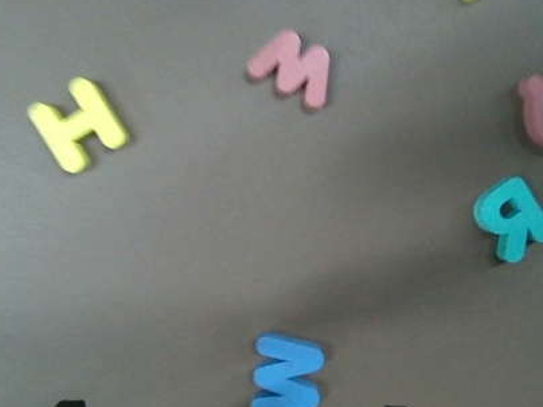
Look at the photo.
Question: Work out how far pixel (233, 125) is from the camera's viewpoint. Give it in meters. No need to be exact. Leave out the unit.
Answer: 0.23

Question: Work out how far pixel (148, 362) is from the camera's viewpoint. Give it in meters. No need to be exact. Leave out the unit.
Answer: 0.24

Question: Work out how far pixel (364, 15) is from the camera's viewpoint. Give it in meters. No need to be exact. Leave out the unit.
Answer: 0.23

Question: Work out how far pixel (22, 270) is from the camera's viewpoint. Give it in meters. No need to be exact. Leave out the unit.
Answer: 0.23

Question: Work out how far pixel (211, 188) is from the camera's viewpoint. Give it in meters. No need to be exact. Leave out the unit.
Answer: 0.23

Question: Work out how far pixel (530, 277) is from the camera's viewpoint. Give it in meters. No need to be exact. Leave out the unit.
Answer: 0.24

